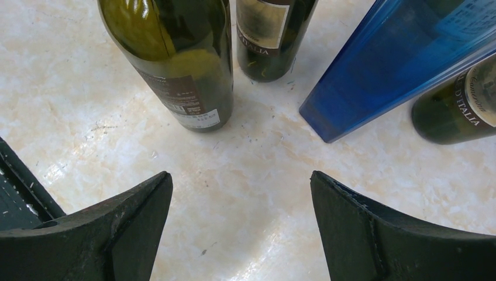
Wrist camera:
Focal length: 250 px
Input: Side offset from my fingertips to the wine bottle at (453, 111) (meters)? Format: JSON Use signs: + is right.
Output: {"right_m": 0.222}
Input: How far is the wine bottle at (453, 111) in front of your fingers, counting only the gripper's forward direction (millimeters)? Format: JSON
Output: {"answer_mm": 115}
